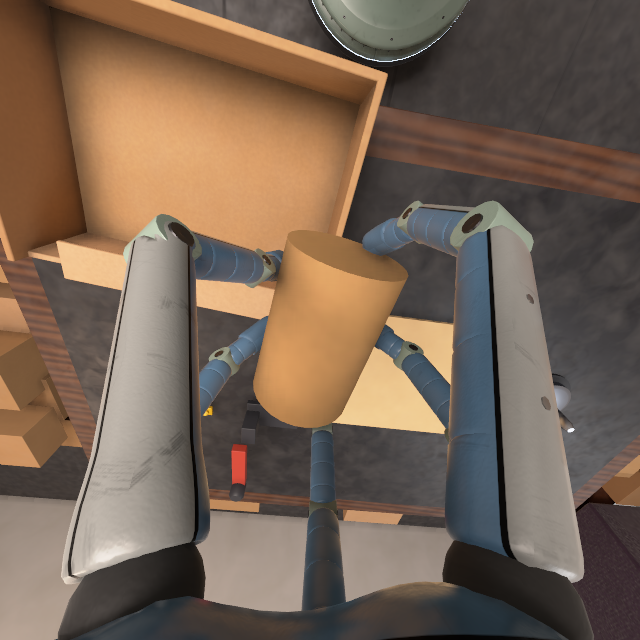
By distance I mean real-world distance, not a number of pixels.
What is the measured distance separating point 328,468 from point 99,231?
1.633ft

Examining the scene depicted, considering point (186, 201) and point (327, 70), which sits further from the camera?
point (186, 201)

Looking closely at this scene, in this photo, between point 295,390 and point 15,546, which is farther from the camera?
point 15,546

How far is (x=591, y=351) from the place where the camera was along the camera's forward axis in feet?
1.829

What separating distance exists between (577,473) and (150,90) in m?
1.243

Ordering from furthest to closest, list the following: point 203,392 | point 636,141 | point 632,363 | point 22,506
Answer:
point 22,506 → point 636,141 → point 632,363 → point 203,392

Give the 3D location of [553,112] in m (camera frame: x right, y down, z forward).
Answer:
(0.809, -0.719, 0.959)

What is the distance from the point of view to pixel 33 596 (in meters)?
1.750

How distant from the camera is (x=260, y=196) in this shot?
0.406 meters

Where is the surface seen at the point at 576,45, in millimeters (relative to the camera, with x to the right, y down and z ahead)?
(809, -866, 873)

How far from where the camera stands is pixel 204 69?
0.335 metres

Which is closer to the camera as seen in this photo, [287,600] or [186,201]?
[186,201]

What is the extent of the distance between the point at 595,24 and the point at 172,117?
1.315 metres

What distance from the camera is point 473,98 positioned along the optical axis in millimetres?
940

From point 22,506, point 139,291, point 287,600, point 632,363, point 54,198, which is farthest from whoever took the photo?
point 22,506

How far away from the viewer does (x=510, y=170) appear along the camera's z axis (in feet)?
1.301

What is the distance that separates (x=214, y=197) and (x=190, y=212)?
45 millimetres

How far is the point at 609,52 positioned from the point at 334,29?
91.1 cm

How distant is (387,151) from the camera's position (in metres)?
0.385

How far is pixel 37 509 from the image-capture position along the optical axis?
2.135 metres

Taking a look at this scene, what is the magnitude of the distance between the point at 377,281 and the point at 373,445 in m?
0.695

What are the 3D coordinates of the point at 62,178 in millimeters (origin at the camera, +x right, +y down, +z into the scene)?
(-344, -189, 370)

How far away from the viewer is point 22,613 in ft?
5.526
